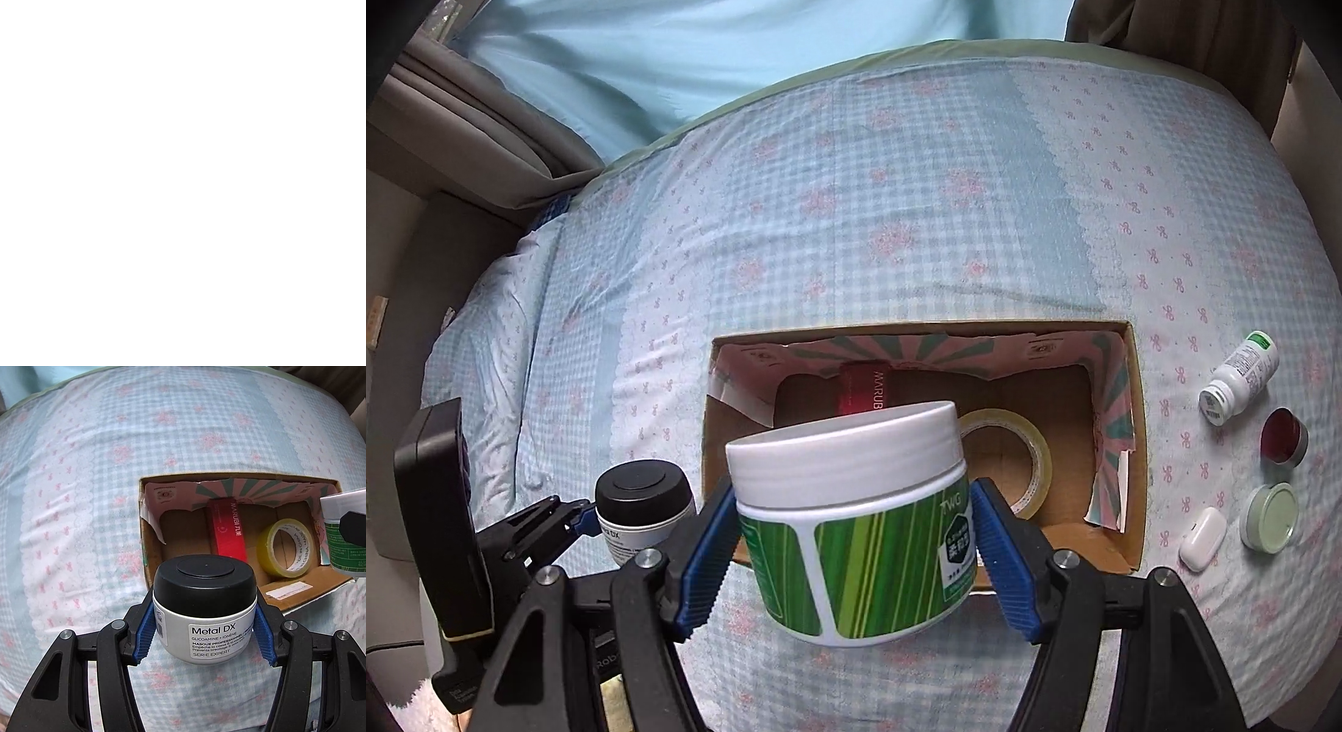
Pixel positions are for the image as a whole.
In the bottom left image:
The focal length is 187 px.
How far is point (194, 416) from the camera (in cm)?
32.3
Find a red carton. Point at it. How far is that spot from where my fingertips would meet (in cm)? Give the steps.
Where the fingertips would meet: at (205, 590), depth ≈ 13.1 cm
Red carton: at (229, 532), depth ≈ 25.8 cm
Ahead = object depth - fingertip depth = 25.8 - 13.1 = 12.7 cm
Right of the fingertips ≈ 3.4 cm
Down from the fingertips ≈ -4.7 cm
Total distance = √(ahead² + right² + down²) = √(12.7² + 3.4² + (-4.7)²) = 14.0 cm
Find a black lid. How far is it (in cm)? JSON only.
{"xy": [205, 599], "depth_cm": 7.5}
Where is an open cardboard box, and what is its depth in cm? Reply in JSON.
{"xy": [296, 596], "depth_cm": 21.6}
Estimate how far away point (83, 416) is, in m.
0.280
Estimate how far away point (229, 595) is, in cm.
7.7
